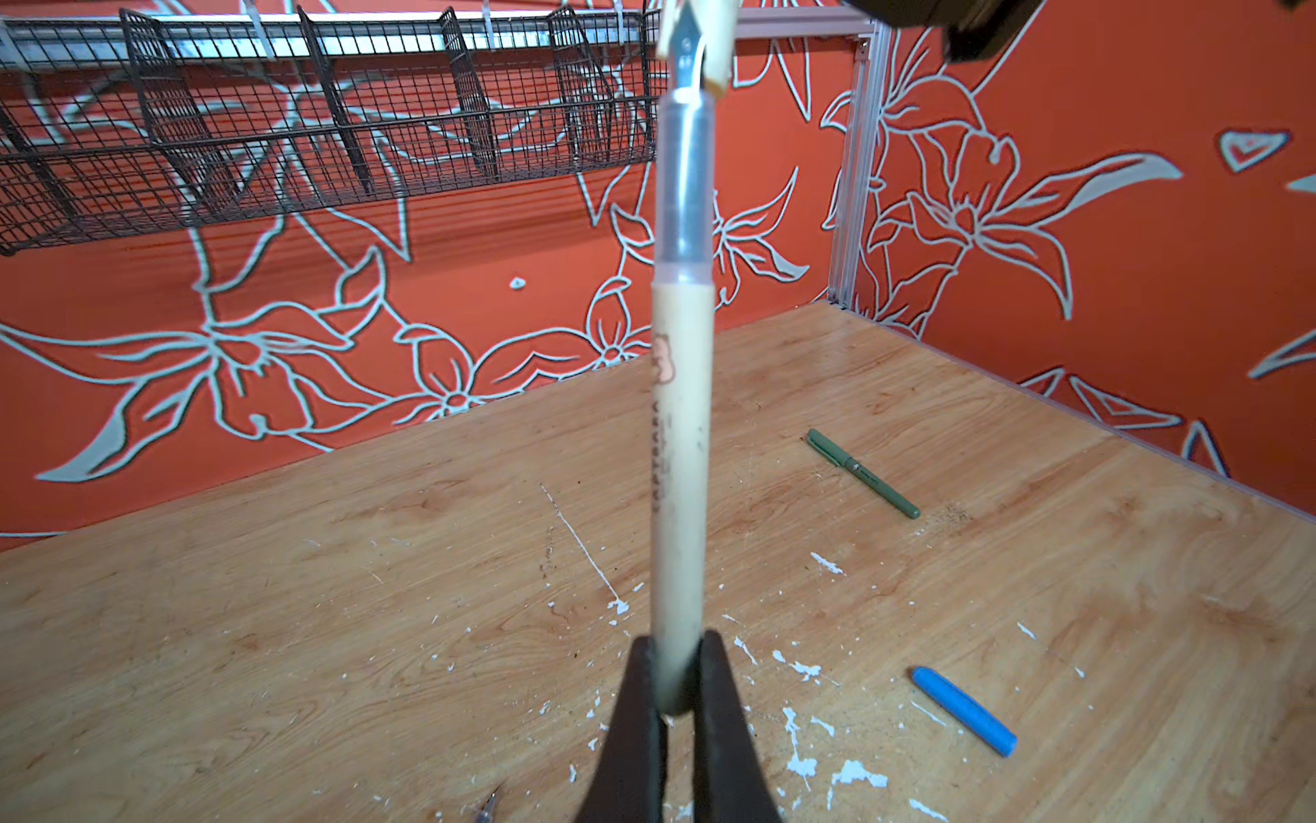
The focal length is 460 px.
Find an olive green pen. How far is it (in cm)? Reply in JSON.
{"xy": [824, 447], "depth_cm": 50.0}
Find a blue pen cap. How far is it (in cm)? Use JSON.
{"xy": [975, 718], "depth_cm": 28.1}
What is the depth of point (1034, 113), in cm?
55.4
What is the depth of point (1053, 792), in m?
0.26
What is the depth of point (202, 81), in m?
0.41
